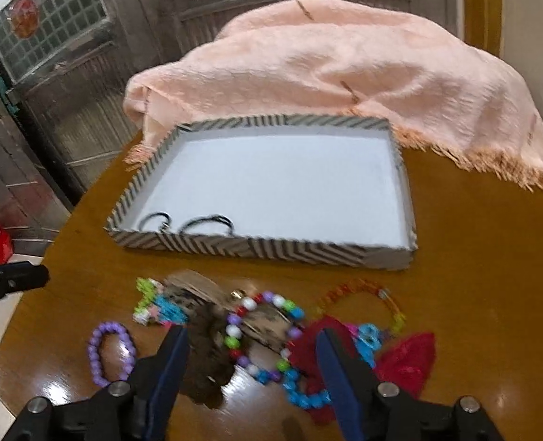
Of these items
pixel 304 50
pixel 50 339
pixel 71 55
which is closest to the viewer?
pixel 50 339

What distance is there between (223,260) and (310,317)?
0.355ft

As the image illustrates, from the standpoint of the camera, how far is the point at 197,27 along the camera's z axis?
2.131 ft

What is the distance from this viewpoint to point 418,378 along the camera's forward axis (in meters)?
0.17

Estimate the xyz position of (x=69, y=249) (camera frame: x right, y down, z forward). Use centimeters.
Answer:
(-29.8, 3.5, 35.4)

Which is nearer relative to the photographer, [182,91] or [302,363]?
[302,363]

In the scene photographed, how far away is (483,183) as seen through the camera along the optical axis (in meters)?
0.31

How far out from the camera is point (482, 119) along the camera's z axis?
314mm

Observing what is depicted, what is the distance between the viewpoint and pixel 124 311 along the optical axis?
0.871 feet

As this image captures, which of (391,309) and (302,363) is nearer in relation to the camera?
(302,363)

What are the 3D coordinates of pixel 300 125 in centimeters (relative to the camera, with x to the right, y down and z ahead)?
(4.3, -13.9, 40.7)

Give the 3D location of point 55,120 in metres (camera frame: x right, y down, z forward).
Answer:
(-0.909, -0.472, 0.944)

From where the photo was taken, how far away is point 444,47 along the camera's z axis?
1.092ft

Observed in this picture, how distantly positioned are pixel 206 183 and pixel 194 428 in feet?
0.96

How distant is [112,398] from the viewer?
60mm

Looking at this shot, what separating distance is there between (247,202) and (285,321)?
16.0 centimetres

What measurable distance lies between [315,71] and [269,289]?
0.38 meters

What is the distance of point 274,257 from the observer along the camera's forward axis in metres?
0.27

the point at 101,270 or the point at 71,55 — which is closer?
the point at 101,270

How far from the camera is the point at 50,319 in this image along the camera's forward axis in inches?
10.68

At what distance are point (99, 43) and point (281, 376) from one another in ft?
3.34

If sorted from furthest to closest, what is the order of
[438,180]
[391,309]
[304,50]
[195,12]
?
[195,12] > [304,50] > [438,180] > [391,309]

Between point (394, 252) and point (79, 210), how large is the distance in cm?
46.9
